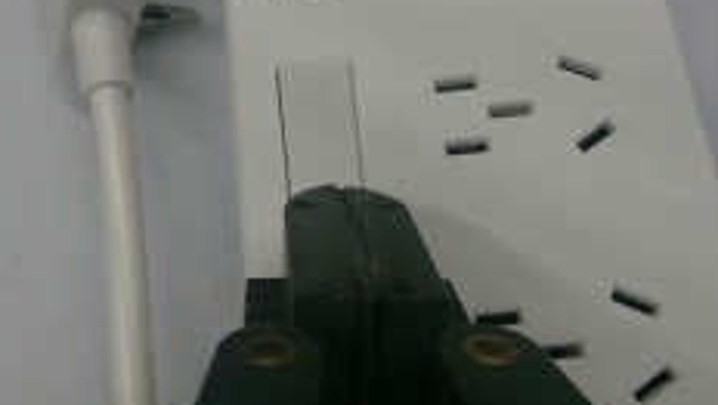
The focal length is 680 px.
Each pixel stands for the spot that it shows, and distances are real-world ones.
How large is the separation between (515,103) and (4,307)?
4.48 inches

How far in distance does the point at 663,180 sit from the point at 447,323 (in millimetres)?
69

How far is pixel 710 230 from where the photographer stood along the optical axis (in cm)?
12.2

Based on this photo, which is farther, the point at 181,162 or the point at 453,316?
the point at 181,162

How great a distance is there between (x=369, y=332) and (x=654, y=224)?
7.1cm

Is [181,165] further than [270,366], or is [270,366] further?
[181,165]

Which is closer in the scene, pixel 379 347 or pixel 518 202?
pixel 379 347

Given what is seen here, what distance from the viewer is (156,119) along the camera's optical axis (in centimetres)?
15.2

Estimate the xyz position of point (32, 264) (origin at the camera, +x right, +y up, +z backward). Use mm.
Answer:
(-72, -14, -141)

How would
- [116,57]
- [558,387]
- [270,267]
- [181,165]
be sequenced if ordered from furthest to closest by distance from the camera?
[181,165], [116,57], [270,267], [558,387]

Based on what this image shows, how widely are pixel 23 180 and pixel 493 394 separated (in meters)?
0.12

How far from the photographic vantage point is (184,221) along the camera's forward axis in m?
0.14

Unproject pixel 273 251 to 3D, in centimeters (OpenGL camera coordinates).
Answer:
(-1.4, -0.8, -11.0)

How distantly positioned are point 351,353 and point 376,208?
22 millimetres

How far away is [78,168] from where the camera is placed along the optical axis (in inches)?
5.84

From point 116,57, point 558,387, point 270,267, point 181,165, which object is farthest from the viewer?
point 181,165

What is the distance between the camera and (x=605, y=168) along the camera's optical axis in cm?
12.5

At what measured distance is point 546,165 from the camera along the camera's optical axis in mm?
125

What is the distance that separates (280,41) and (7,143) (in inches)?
2.82

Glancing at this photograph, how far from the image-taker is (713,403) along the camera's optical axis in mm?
114

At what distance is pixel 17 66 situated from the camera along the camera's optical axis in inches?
6.13

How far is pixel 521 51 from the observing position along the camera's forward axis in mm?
131

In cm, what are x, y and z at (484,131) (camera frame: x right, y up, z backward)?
(2.2, 1.3, -12.6)
